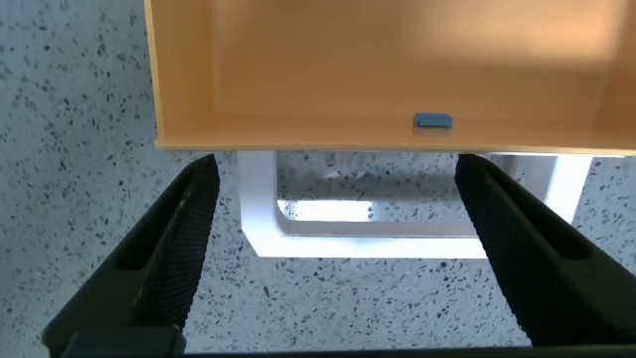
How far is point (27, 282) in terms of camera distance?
18.9 cm

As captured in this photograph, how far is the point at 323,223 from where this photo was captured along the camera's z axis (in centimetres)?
17.6

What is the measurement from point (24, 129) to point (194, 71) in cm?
11.2

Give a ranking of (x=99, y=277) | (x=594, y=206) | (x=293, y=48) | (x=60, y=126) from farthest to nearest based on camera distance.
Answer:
(x=594, y=206)
(x=60, y=126)
(x=293, y=48)
(x=99, y=277)

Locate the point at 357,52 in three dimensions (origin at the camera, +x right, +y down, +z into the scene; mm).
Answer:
(20, -55, 140)

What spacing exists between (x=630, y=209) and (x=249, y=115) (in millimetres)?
224

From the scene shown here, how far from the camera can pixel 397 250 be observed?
0.515 ft

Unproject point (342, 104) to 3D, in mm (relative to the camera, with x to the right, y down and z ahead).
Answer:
(14, -32, 143)

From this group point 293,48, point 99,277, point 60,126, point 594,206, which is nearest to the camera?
point 99,277

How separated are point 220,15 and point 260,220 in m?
0.095

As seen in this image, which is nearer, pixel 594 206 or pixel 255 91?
pixel 255 91

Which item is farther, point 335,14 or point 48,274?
point 48,274

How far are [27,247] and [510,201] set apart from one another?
24.0 cm

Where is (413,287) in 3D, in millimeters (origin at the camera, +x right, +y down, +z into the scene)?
(64, 68, 199)

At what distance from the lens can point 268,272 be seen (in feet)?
0.631

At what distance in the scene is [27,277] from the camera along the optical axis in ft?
0.618

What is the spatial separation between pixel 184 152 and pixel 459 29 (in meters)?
0.144

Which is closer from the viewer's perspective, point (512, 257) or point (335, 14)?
point (512, 257)

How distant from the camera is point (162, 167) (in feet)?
0.559

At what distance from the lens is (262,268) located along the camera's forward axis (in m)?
0.192

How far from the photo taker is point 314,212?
181mm

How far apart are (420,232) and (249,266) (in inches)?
3.93

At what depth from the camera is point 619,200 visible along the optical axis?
185 millimetres
